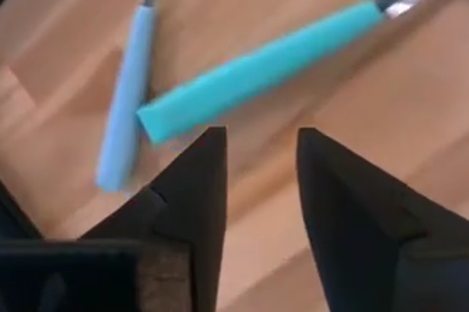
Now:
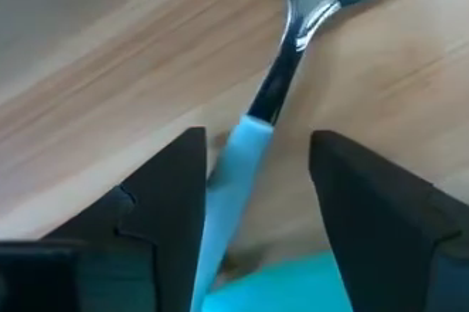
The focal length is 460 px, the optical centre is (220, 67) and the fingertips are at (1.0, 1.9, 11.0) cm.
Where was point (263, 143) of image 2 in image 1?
[149, 17]
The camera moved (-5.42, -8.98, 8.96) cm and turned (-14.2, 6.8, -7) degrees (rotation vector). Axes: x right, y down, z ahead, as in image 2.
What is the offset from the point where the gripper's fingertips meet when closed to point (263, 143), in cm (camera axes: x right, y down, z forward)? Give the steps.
In image 1: (149, 17)
Lens distortion: small
Without the rotation = (149, 17) rotated by (14.2, -6.8, 7) degrees = (100, -120)
Shift in y = -120 − 143 = -263 px
Pixels from centre = -120 − 67 = -187 px
Depth = (focal length × move down − pixels from centre × move ahead) / shift = (460 × (-8.98) − (-187) × 8.96) / (-263) = (-4130.8 − (-1675.52)) / (-263) = -2455.28 / (-263) = 9.3 cm
Right of the camera = (x − centre x) × depth / focal length = (263 − 220) × 9.3 / 460 = 0.9 cm
Down from the camera = (y − centre y) × depth / focal length = (143 − 67) × 9.3 / 460 = 1.5 cm
From the fingertips = (right, down, depth) − fingertips = (0.9, 1.5, 9.3) − (1.0, 1.9, 11.0) = (-0.1, -0.4, -1.7) cm
If I closed now, would that point be between the fingertips? yes
